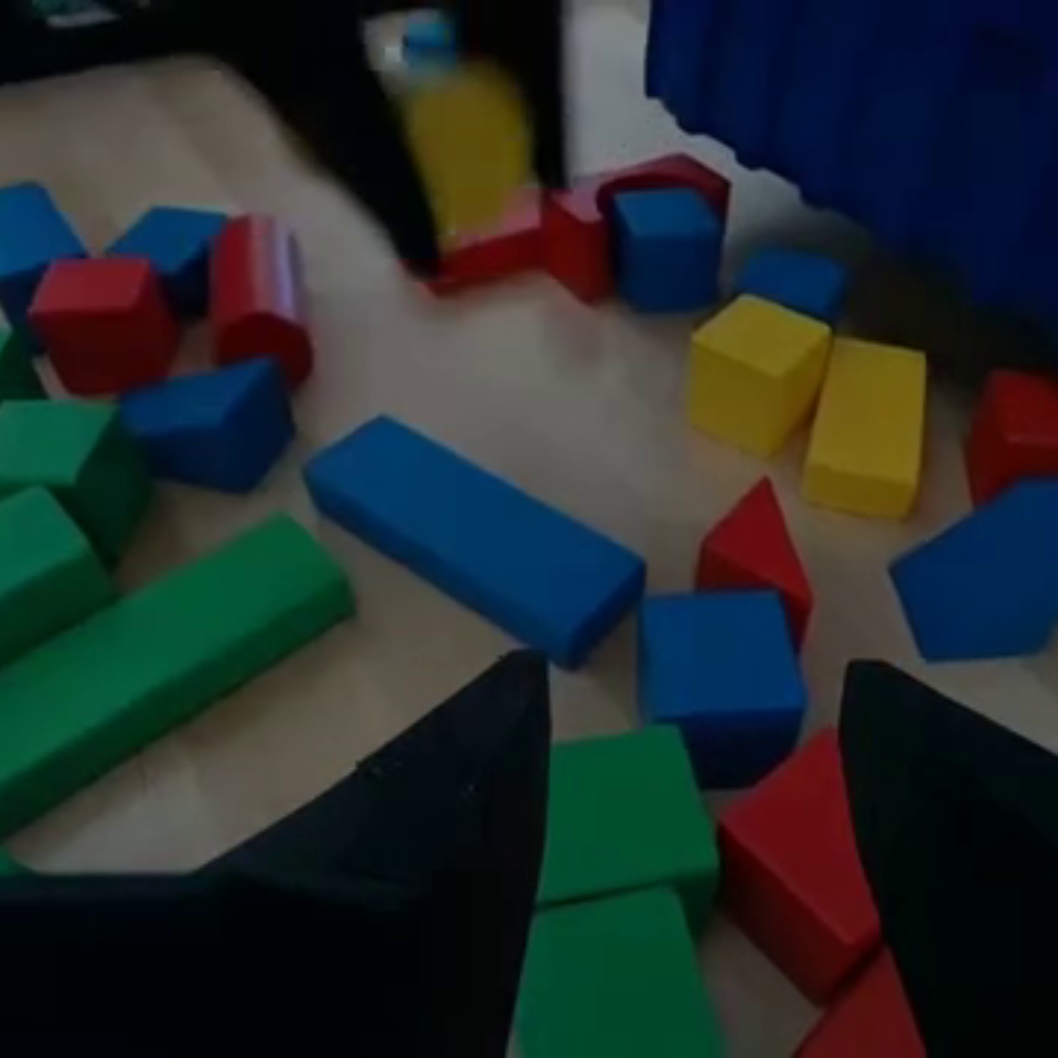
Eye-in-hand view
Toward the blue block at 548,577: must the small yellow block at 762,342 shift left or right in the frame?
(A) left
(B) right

(A)

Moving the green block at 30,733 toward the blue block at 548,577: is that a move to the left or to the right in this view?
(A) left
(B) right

(B)

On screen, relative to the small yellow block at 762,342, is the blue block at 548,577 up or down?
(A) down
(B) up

(A)

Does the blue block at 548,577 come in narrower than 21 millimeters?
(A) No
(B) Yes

(A)

